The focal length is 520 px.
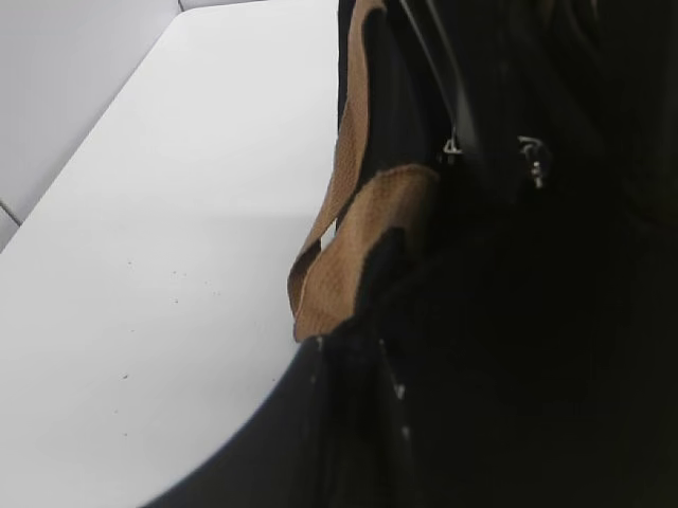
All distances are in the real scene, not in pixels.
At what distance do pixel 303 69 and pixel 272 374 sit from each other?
334mm

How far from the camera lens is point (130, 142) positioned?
493 millimetres

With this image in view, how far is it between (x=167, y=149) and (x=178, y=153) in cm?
1.5

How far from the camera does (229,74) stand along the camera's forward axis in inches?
21.54

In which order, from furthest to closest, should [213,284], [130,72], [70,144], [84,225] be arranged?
[130,72], [70,144], [84,225], [213,284]

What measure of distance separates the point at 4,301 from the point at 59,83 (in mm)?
215

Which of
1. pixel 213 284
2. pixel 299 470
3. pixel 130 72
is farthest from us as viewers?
pixel 130 72

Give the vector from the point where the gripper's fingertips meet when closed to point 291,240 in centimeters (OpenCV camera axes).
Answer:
(-3.6, -2.9, 25.0)

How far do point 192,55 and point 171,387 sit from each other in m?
0.412

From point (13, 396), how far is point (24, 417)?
0.020m

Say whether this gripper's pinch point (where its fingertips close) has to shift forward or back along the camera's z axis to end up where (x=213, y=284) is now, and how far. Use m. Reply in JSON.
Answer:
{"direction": "forward", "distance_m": 0.236}

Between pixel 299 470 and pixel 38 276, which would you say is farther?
pixel 38 276

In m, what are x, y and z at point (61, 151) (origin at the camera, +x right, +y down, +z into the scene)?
(-0.256, -0.079, 0.486)

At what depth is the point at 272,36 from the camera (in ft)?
1.922

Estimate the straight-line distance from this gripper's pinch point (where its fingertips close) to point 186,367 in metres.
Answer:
0.221

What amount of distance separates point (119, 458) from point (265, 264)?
0.144m

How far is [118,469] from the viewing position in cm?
28.1

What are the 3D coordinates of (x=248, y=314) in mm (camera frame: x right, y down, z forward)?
(-58, 50, 334)

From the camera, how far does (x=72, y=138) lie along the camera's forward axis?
49.9cm

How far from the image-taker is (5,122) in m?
0.428

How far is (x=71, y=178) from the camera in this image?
470mm

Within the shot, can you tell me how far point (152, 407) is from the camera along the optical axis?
301 millimetres

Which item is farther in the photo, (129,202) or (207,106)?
(207,106)

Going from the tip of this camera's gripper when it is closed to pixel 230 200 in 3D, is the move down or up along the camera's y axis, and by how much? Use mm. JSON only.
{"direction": "up", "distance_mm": 60}

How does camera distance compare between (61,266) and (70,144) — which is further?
(70,144)

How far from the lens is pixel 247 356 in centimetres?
31.3

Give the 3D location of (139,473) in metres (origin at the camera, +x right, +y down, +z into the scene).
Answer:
(-0.105, 0.125, 0.277)
